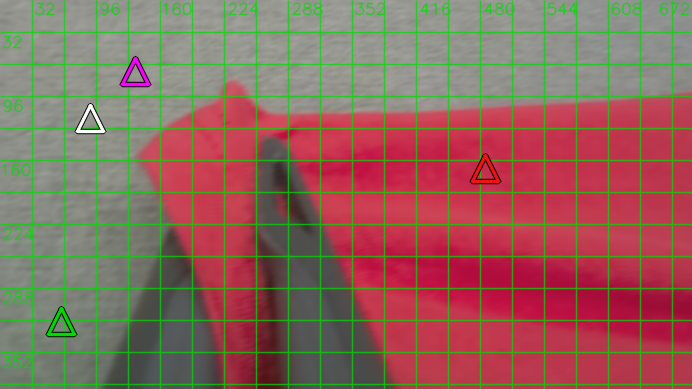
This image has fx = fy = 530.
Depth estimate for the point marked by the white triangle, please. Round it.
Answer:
Along the camera's viewing axis, the point marked by the white triangle is 0.11m out.
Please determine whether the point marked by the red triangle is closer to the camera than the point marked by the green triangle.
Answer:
no
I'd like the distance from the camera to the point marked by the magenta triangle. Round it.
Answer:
Relative to the camera, the point marked by the magenta triangle sits at a depth of 0.13m.
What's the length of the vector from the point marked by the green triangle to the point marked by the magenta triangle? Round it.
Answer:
Between the point marked by the green triangle and the point marked by the magenta triangle, the distance is 0.06m.
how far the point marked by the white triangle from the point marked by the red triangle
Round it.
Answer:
Taking depth into account, the point marked by the white triangle and the point marked by the red triangle are 0.09m apart.
